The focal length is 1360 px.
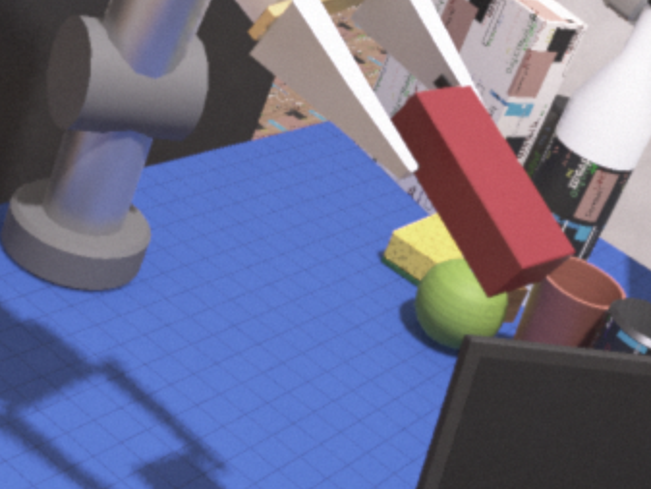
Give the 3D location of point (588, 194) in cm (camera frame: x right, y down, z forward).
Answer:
(22.2, -4.2, 114.1)

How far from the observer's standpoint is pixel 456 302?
1.052 meters

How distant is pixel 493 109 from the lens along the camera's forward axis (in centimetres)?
121.6

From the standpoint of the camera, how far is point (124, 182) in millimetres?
968

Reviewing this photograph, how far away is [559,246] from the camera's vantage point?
24.31 inches

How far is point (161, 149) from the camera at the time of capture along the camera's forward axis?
1.484 metres

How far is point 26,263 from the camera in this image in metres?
0.974

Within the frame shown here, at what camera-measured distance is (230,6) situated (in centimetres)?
143.3

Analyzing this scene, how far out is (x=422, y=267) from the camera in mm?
1150
